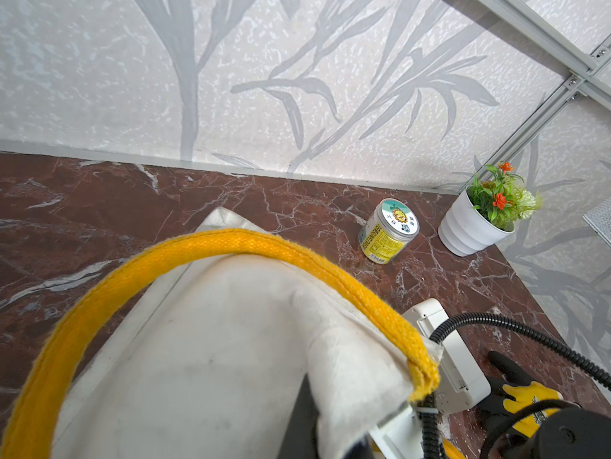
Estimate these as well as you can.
- How far into the scene is the point at (252, 85), counting from the camera? Tell me briefly.
- Estimated at 0.455 meters.
- Let me know the depth of the point at (469, 12). Answer in a sentence.
- I'd say 0.455 meters.
- Compute the depth of the point at (74, 182) in camera coordinates. Tell me briefly.
- Somewhere near 0.403 meters.
- What's the extra depth of the point at (562, 151) beyond the point at (253, 125)? Answer in a sentence.
- The point at (562, 151) sits 0.147 meters further back.
- Depth of the point at (479, 279) from the viewer? Tell me briefly.
- Somewhere near 0.611 meters.
- How far away from the viewer does the point at (157, 26) sit? Tell me briefly.
- Approximately 0.367 meters.
- In the actual world, the point at (157, 26) is how far from the point at (74, 182)? Tell me briefly.
- Estimated: 0.224 meters.
